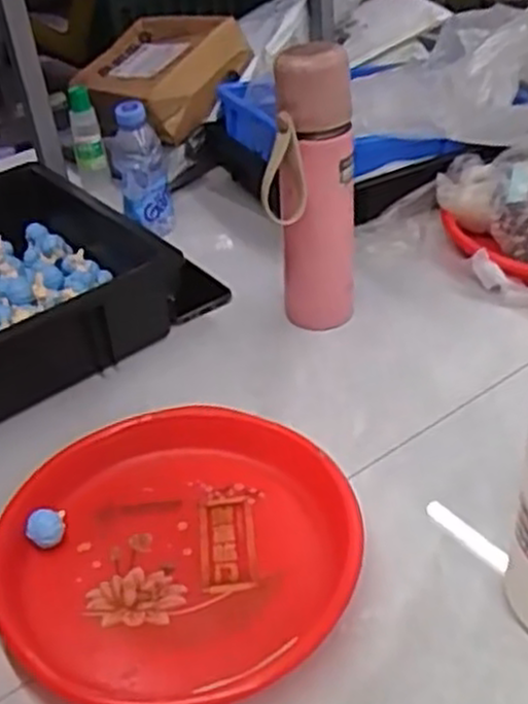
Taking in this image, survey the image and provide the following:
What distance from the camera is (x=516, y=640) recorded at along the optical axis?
511 mm

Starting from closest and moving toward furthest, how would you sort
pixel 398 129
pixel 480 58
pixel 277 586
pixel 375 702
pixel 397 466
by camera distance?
pixel 375 702
pixel 277 586
pixel 397 466
pixel 480 58
pixel 398 129

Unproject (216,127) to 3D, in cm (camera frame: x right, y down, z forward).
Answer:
(-6.0, -28.3, 101.2)

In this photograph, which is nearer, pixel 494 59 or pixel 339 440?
pixel 339 440

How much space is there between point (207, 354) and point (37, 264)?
0.217 m

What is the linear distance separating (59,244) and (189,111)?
0.269 m

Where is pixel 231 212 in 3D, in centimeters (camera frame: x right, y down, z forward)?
(-4.3, -17.8, 102.5)

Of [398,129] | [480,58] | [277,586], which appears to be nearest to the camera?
[277,586]

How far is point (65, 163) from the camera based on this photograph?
111.2 cm

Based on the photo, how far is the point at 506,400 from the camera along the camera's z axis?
682 millimetres

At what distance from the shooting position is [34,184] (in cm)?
88.6

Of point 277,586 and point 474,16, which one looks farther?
point 474,16

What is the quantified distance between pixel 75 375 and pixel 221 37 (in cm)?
51.3

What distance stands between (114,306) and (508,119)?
0.473m

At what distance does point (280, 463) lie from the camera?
61.6 cm

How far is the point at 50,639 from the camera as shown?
1.714ft

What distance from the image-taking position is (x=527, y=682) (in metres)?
0.491

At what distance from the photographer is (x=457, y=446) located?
65.0 cm

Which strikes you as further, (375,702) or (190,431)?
(190,431)

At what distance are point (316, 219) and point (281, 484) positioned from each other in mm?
247

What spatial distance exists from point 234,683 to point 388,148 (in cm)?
60.6

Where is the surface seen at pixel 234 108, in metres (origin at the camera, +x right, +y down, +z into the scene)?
(-0.036, -0.291, 0.964)

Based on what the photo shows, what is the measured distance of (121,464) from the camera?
2.083 feet
